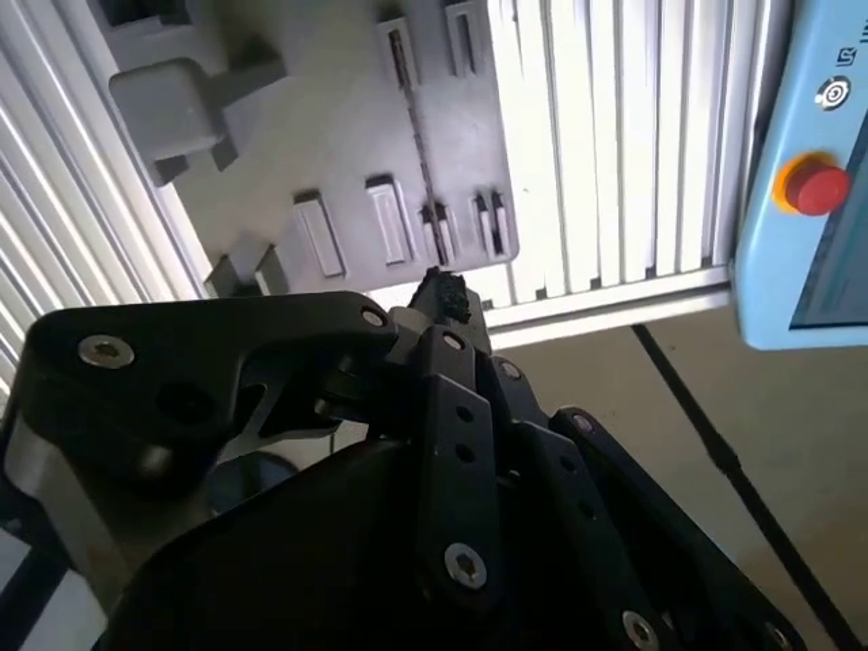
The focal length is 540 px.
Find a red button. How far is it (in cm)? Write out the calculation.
Position in the image: (818, 186)
Edge pixels: (789, 177), (843, 200)
Size in the image = sqrt((843 - 789)^2 + (200 - 177)^2) = 59 px
Real size ≈ 3.2 cm
Depth = focal length * real size / size in the image = 540 * 3.2 / 59 = 29.3 cm
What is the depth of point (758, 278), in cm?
35.1
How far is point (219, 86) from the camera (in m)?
0.201
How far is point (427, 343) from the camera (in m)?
0.114
